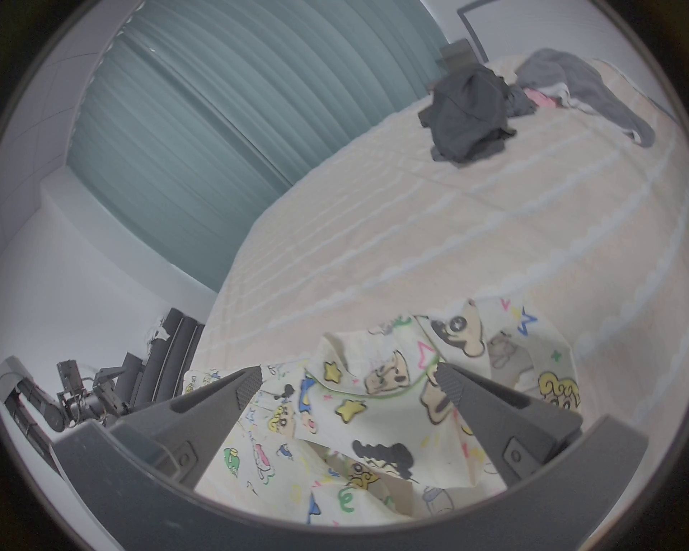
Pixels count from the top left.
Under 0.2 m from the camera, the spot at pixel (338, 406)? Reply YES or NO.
YES
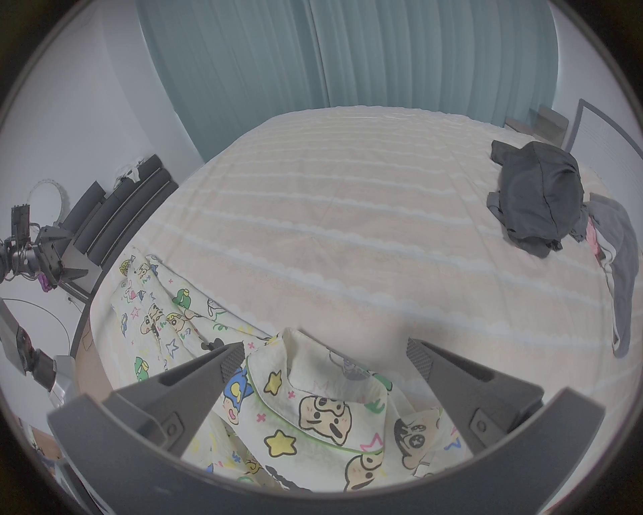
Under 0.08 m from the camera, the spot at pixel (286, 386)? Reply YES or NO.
NO
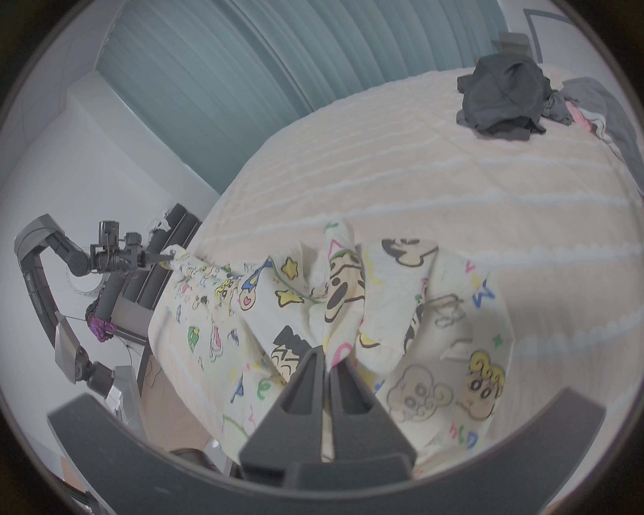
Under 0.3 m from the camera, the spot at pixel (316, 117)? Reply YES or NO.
NO
